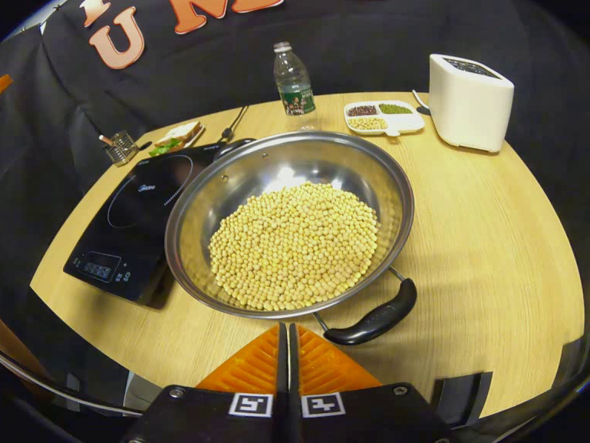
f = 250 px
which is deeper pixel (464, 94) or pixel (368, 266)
pixel (464, 94)
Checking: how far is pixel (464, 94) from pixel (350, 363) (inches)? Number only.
15.0
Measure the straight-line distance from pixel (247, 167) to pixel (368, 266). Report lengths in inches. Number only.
7.7
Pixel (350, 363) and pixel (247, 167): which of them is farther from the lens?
pixel (247, 167)
